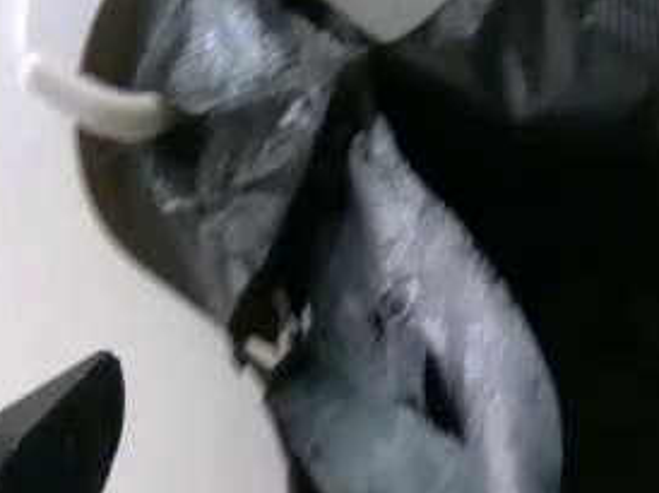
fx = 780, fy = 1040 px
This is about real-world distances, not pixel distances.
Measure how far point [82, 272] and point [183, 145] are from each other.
Straight line: 8.3 cm.

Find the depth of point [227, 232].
14.6 cm, roughly.

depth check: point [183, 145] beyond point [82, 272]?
No

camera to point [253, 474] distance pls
Point [253, 474] sits about 22.4 cm away.

